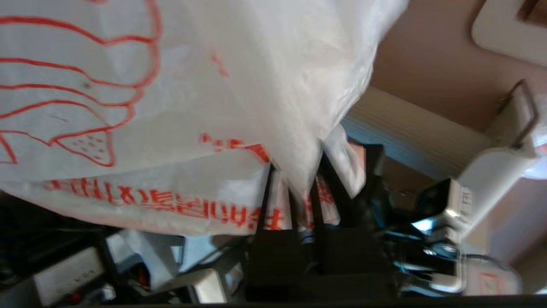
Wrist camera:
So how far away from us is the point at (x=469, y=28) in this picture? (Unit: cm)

~60.1 centimetres

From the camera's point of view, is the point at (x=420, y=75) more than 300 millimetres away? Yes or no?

yes

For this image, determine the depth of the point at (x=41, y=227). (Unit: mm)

~500 millimetres

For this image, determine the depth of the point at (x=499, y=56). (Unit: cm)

~59.2 centimetres

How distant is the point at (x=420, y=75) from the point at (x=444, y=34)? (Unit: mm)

~101 millimetres

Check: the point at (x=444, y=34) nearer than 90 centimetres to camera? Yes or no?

yes

